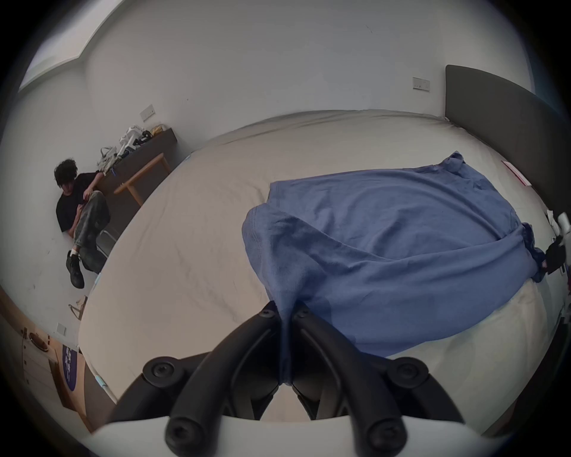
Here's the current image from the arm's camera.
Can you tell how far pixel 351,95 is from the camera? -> 0.869 m, roughly.
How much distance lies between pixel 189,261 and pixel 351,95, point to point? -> Estimated: 1.310 m.
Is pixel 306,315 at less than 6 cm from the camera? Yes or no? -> no
